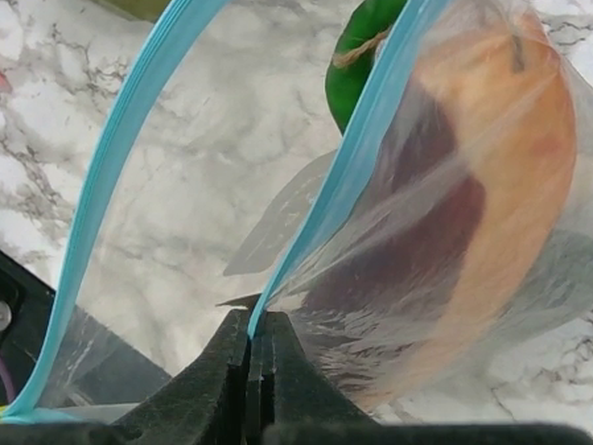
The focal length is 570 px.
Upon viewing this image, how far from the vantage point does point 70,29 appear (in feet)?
1.765

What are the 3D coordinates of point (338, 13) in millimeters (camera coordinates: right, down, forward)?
(31, -153, 427)

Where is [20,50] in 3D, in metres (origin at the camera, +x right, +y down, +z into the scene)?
(-0.273, -0.169, 0.564)

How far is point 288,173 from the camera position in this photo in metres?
0.431

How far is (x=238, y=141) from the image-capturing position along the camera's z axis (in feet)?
1.479

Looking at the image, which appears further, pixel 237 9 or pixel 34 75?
pixel 34 75

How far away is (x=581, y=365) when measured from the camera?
33.9 cm

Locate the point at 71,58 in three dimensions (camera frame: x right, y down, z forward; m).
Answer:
(-0.209, -0.152, 0.533)

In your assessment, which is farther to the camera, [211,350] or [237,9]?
[237,9]

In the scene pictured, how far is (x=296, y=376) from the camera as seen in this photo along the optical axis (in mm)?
94

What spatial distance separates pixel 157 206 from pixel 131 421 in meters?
0.413

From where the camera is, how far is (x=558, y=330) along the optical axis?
346mm

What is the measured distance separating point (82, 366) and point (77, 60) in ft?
0.915

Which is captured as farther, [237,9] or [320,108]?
[237,9]

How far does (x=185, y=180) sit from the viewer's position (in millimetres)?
468

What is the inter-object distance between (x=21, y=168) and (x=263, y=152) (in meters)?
0.263

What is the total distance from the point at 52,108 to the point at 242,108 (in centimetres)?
20.7

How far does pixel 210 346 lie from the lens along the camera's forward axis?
111mm

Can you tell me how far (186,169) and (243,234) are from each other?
0.251 feet

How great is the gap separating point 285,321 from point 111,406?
37.6 centimetres

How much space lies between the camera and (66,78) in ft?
1.753

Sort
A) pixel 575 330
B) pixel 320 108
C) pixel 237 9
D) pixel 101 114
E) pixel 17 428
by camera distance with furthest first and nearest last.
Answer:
pixel 101 114, pixel 237 9, pixel 320 108, pixel 575 330, pixel 17 428

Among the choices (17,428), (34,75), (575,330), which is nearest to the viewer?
(17,428)
